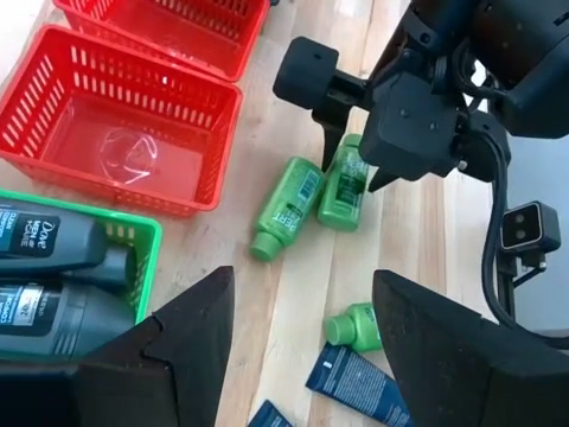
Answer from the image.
During a left-to-right gripper sweep in the camera's view, is the green mini bottle at column 352, row 330 reached before or after the gripper's present spot? After
Suppose the picture is rotated 180 degrees. Which side of the gripper would the green mini bottle at column 352, row 330 then be on, right or left? Left
